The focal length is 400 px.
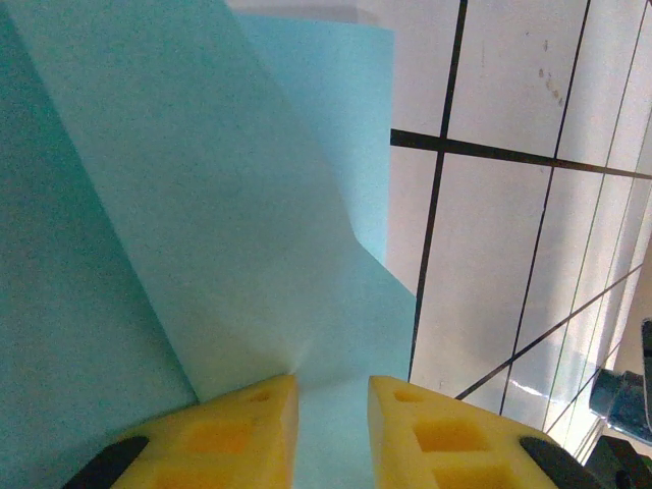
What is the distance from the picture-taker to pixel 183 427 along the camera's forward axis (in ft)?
0.220

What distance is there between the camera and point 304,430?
0.099m

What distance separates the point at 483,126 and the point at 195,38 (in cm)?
10.0

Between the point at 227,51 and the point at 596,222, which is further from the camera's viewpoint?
the point at 596,222

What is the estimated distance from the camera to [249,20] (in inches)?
2.63

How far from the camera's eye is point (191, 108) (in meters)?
0.063

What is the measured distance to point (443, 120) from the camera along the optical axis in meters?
0.114

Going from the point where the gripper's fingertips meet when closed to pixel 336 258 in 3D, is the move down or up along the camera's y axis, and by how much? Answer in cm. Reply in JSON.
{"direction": "up", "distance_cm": 3.2}

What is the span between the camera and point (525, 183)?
0.167 m

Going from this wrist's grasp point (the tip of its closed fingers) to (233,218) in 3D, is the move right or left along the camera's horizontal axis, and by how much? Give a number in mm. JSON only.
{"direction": "left", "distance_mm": 18}

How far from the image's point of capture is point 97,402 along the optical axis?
2.53 inches

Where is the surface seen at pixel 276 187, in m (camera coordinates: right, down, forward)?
(-0.009, -0.011, 0.078)

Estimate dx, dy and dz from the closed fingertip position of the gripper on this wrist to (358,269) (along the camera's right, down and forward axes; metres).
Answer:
(0.007, -0.029, 0.006)

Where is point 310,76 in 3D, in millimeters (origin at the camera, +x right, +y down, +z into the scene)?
(-3, -33, 78)

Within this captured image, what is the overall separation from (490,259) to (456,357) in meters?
0.041

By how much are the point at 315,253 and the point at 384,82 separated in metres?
0.043

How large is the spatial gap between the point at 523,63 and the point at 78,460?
0.166 meters

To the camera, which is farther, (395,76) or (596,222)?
(596,222)

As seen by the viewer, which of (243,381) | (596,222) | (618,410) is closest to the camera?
(243,381)

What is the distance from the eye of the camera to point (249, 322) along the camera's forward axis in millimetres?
80

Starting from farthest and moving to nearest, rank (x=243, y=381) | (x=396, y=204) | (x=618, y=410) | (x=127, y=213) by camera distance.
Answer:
(x=618, y=410)
(x=396, y=204)
(x=243, y=381)
(x=127, y=213)

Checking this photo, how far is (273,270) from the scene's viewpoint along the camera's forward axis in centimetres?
8.2

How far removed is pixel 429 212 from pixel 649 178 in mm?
379

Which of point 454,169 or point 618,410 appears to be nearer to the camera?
point 454,169

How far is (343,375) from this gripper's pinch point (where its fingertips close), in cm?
1.1

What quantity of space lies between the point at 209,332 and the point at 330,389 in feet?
0.135

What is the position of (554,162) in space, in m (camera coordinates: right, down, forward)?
(0.107, -0.039, 0.185)
